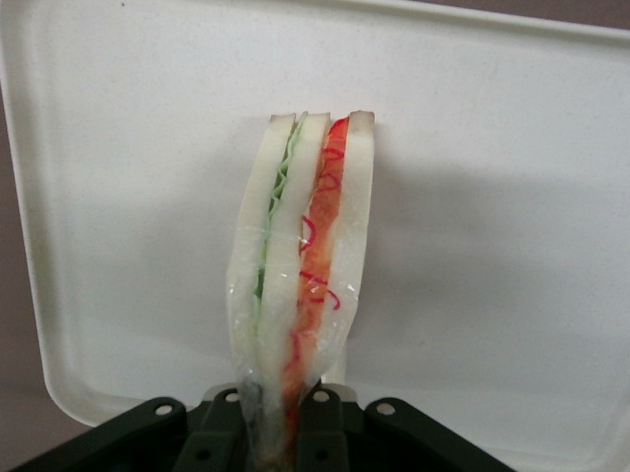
<question>Report the point-to-point distance between the point at <58, 298> and the point at <235, 47>. (Unit: inches)</question>
<answer>7.2in</answer>
<question>Which one is more distant from the lens: the point at <15, 300> or the point at <494, 91>?</question>
<answer>the point at <15, 300></answer>
<question>Who's closer to the camera, the point at <569, 336> or the point at <235, 47>?</question>
<answer>the point at <235, 47></answer>
<question>How much distance separates the camera from the point at <58, 298> (inches)?</question>
<answer>9.3in</answer>
<question>From the camera, how far is the point at <391, 87> (inches)?</question>
<answer>7.4in</answer>
<question>Camera distance of the point at <405, 274> (inches)?</question>
<answer>8.6in</answer>
